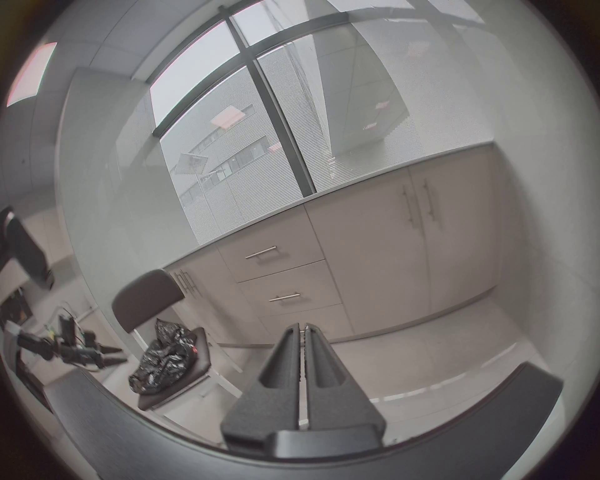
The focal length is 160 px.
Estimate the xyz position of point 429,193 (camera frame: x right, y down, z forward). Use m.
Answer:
(0.417, -0.147, 0.421)

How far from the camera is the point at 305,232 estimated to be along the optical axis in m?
0.565

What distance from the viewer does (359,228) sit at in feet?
1.699

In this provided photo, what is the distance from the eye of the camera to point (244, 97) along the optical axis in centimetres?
84.4

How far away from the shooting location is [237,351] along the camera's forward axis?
100.8 centimetres

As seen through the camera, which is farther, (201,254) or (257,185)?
(257,185)

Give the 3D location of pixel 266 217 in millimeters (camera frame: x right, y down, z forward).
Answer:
(-122, -80, 582)

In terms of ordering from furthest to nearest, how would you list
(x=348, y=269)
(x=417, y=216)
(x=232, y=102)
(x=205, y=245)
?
1. (x=232, y=102)
2. (x=205, y=245)
3. (x=348, y=269)
4. (x=417, y=216)

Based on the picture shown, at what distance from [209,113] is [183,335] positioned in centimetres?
140.6

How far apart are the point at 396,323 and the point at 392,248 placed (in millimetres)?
390

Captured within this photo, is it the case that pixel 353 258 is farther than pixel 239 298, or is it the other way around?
pixel 239 298

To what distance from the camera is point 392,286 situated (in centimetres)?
56.4

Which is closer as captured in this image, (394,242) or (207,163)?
(394,242)

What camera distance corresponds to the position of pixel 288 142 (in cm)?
87.2

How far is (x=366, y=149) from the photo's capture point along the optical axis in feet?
2.769

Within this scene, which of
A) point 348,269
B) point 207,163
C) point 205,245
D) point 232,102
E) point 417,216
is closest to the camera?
point 417,216

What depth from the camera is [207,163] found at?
107.0cm

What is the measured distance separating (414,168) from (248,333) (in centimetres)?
112.2

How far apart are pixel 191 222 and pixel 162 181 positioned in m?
0.491

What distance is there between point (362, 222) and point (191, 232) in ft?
4.842

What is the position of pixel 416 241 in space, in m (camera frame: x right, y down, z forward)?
(0.403, 0.007, 0.484)

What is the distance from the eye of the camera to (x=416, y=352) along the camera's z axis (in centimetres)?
54.6

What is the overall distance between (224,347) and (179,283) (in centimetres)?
66.2
